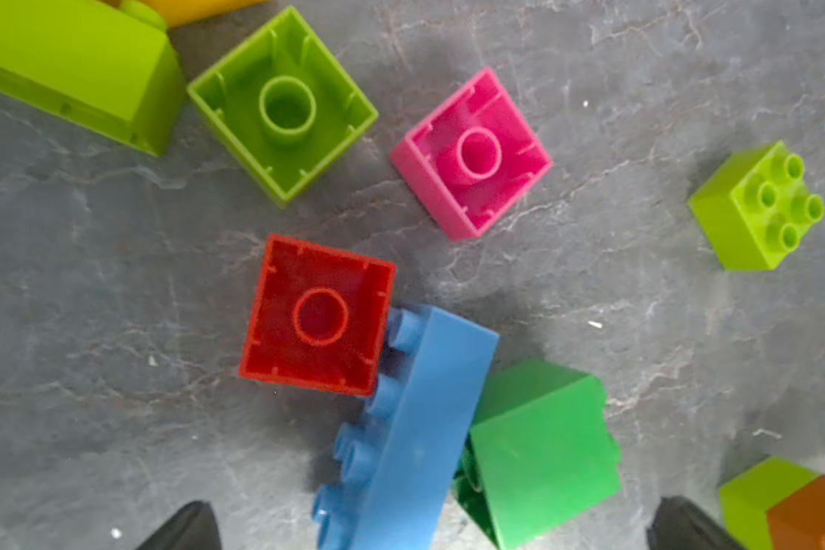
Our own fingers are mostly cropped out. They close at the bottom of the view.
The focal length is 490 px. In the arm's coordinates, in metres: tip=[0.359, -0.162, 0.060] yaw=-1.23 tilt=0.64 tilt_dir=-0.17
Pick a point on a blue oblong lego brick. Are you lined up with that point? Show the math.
Blue oblong lego brick: at (400, 455)
Where the gripper would land, going straight down: (396, 490)
Error right in the image: about 0.000 m
Error up in the image: about 0.007 m
Image right, in the arm's axes = (cos(yaw), sin(yaw)) = (cos(-1.23), sin(-1.23)) = (0.334, -0.942)
Image up, in the arm's axes = (-sin(yaw), cos(yaw)) = (0.942, 0.334)
Move = error right * image right + error up * image up = 0.000 * (0.334, -0.942) + 0.007 * (0.942, 0.334) = (0.007, 0.002) m
Goal = tip + move = (0.359, -0.162) + (0.007, 0.002) = (0.366, -0.160) m
Length of the move = sqrt(0.007^2 + 0.002^2) = 0.007 m
Lined up (within 0.02 m)? 0.007 < 0.02, so yes
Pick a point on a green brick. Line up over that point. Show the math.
Green brick: at (282, 103)
Where the gripper would land, going straight down: (396, 490)
Error right in the image: about -0.028 m
Error up in the image: about 0.089 m
Image right, in the arm's axes = (cos(yaw), sin(yaw)) = (cos(-1.23), sin(-1.23)) = (0.334, -0.942)
Image up, in the arm's axes = (-sin(yaw), cos(yaw)) = (0.942, 0.334)
Move = error right * image right + error up * image up = -0.028 * (0.334, -0.942) + 0.089 * (0.942, 0.334) = (0.074, 0.056) m
Goal = tip + move = (0.359, -0.162) + (0.074, 0.056) = (0.433, -0.106) m
Length of the move = sqrt(0.074^2 + 0.056^2) = 0.093 m
Lined up before the move (within 0.02 m)? 0.093 >= 0.02, so no
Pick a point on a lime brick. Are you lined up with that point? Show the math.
Lime brick: at (772, 480)
Where the gripper would land, going straight down: (396, 490)
Error right in the image: about 0.150 m
Error up in the image: about -0.020 m (measured parallel to the ground, though from here the point appears above the landing spot)
Image right, in the arm's axes = (cos(yaw), sin(yaw)) = (cos(-1.23), sin(-1.23)) = (0.334, -0.942)
Image up, in the arm's axes = (-sin(yaw), cos(yaw)) = (0.942, 0.334)
Move = error right * image right + error up * image up = 0.150 * (0.334, -0.942) + (-0.020) * (0.942, 0.334) = (0.031, -0.148) m
Goal = tip + move = (0.359, -0.162) + (0.031, -0.148) = (0.390, -0.310) m
Length of the move = sqrt(0.031^2 + (-0.148)^2) = 0.151 m
Lined up (within 0.02 m)? 0.151 >= 0.02, so no
